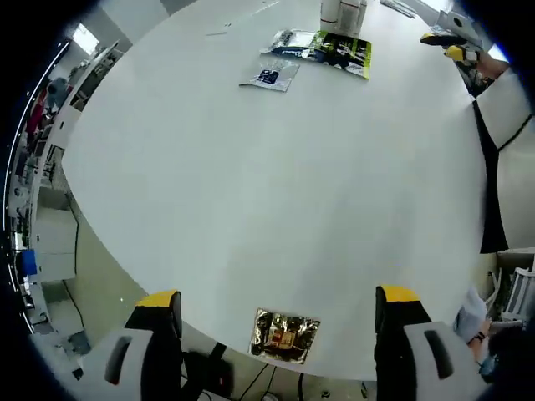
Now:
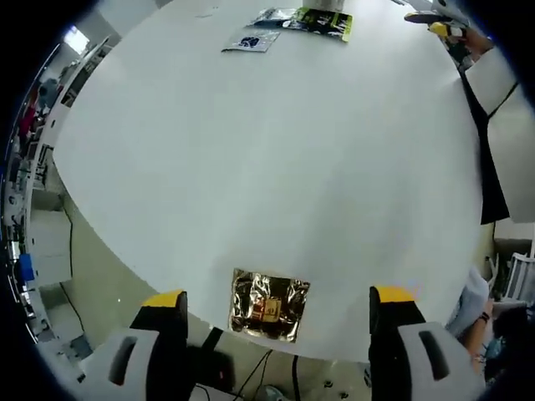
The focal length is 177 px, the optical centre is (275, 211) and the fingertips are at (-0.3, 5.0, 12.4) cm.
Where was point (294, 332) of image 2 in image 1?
[304, 356]
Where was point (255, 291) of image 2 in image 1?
[274, 326]
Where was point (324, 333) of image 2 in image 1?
[328, 356]
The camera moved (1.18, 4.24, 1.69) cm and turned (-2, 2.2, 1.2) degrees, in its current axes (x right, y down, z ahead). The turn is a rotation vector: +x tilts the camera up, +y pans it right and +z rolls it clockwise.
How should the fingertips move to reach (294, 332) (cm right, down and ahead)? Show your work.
In image 1: (304, 356)
Lens distortion: too large to triangulate
Depth ≈ 13.2 cm
Right of the camera ≈ 1.7 cm
Down from the camera ≈ 10.9 cm
From the fingertips = (right, down, depth) - fingertips = (1.7, 10.9, 13.2) - (-0.3, 5.0, 12.4) = (2.0, 5.9, 0.8) cm
Between the fingers? no
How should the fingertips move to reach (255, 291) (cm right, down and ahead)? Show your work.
In image 1: (274, 326)
Lens distortion: too large to triangulate
Depth ≈ 13.6 cm
Right of the camera ≈ -1.7 cm
Down from the camera ≈ 6.6 cm
From the fingertips = (right, down, depth) - fingertips = (-1.7, 6.6, 13.6) - (-0.3, 5.0, 12.4) = (-1.4, 1.6, 1.2) cm
Between the fingers? maybe
